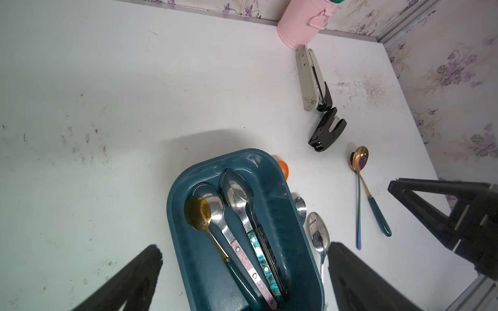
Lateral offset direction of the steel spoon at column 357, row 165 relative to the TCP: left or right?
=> Right.
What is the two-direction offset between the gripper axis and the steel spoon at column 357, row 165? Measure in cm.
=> Right 25.6cm and down 11.8cm.
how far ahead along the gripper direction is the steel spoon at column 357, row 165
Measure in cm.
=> Approx. 28.6cm.
